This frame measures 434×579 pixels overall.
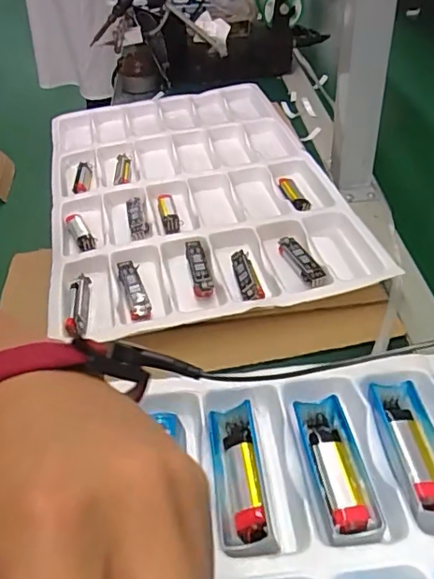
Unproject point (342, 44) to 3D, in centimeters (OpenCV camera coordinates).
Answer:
(22.1, -43.0, 89.6)

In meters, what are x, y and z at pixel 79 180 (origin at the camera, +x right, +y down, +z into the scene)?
(-0.170, -0.136, 0.643)

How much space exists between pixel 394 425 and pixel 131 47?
2.433ft

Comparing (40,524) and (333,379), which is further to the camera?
(333,379)

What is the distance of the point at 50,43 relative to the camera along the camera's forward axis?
4.449 feet

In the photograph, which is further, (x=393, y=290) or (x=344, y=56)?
(x=344, y=56)

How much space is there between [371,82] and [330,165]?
9.31 inches

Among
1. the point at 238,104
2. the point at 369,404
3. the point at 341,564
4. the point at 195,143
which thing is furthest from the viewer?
the point at 238,104

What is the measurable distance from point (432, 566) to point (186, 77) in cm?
80.9

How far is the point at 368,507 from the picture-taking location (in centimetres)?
30.0

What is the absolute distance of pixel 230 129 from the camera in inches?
27.90

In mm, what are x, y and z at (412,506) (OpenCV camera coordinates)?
(100, 110, 295)

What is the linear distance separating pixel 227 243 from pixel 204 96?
333 millimetres

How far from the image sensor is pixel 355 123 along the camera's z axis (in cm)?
83.6

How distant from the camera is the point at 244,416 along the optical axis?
0.34 meters

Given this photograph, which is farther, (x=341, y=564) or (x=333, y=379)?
(x=333, y=379)

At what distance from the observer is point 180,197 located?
624mm

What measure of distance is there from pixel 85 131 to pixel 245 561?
635 millimetres

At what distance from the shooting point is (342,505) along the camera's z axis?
30.3cm

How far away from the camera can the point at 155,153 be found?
70.6 centimetres

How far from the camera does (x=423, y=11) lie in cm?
112.6

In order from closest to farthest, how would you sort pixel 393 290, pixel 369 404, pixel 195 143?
pixel 369 404
pixel 393 290
pixel 195 143

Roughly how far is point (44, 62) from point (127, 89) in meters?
0.70
